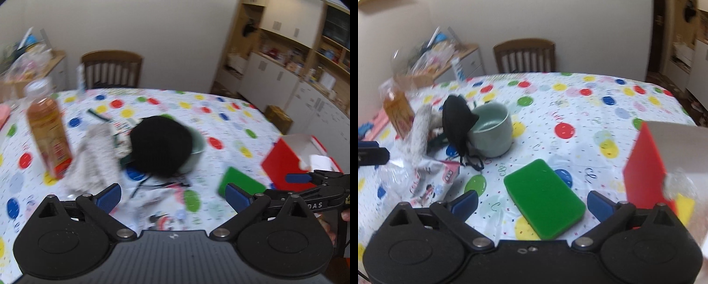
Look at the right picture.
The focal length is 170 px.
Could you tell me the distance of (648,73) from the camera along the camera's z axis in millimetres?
2242

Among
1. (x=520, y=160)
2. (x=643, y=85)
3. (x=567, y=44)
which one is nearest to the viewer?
(x=520, y=160)

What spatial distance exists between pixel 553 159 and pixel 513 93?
272 millimetres

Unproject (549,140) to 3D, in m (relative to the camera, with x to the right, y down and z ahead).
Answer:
(0.033, -0.004, 0.334)

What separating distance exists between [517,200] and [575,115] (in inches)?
9.59

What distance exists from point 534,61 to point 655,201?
1.194m

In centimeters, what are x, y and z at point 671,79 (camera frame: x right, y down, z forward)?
(223.0, -105.4, 199.3)

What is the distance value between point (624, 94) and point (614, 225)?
47.1cm

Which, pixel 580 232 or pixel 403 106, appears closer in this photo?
pixel 580 232

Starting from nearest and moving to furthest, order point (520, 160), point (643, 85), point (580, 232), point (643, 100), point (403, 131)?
point (580, 232) → point (520, 160) → point (403, 131) → point (643, 100) → point (643, 85)

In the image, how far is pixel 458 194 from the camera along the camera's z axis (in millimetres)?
263

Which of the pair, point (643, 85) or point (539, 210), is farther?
point (643, 85)

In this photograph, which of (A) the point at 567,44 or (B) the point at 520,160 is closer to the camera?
(B) the point at 520,160

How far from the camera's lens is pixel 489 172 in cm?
29.0

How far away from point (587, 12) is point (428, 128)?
1136 millimetres

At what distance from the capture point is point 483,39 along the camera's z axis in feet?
3.503

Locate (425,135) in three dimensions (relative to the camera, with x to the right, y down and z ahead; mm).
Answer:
(-217, -16, 300)

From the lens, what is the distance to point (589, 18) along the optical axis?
879 mm

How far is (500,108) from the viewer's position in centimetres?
31.3

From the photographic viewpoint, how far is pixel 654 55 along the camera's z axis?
2.095 meters

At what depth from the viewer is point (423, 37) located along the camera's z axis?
0.893 m

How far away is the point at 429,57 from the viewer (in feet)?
2.427
